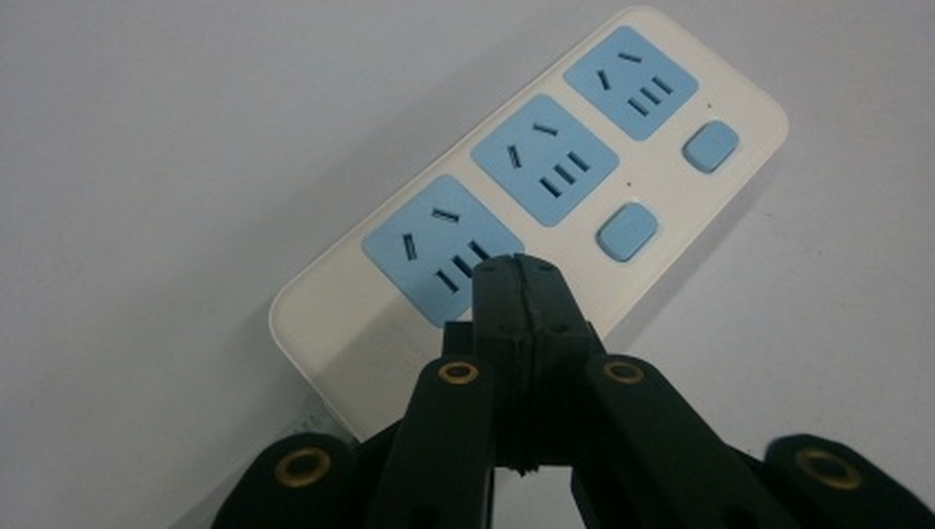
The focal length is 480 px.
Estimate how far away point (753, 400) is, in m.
0.158
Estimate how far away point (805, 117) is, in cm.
19.1
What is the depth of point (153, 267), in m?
0.164
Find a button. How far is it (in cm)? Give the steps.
Pixel: (708, 148)
Edges: (696, 132), (724, 160)
Apparent size = sqrt((724 - 696)^2 + (160 - 132)^2) = 40 px
Actual size ≈ 1.2 cm
Distance = focal length * actual size / apparent size = 480 * 1.2 / 40 = 14.4 cm
